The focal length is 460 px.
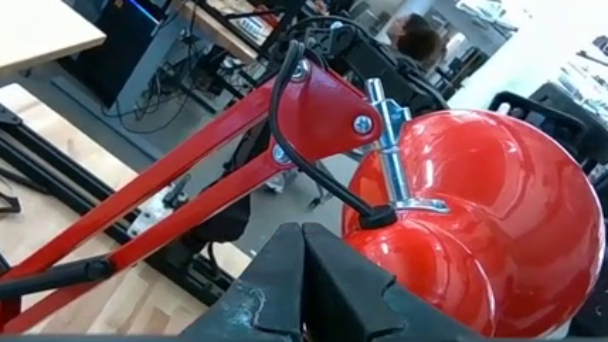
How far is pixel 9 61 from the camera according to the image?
0.808 m

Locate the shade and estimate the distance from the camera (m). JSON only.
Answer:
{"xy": [474, 227], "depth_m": 0.187}

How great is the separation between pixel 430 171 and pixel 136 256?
0.466 ft

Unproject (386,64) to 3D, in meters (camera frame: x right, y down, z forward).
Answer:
(0.087, -0.114, 0.501)

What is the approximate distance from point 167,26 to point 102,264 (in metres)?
2.189

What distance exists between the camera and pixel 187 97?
3.100 meters

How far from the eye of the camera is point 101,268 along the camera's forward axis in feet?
0.681

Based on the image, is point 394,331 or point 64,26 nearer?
point 394,331

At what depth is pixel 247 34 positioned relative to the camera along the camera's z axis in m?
2.132

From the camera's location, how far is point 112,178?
781 millimetres

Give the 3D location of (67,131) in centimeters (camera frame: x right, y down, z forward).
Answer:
(-42.6, -7.1, 78.7)

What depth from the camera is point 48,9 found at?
3.499ft

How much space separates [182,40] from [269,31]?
17.70 inches

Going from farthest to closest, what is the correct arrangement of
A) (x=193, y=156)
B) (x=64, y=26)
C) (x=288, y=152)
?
(x=64, y=26) > (x=193, y=156) > (x=288, y=152)

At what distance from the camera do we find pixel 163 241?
20.8 centimetres

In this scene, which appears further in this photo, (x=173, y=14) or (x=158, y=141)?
(x=158, y=141)

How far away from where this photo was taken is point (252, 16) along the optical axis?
89.77 inches

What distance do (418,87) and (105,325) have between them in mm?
475
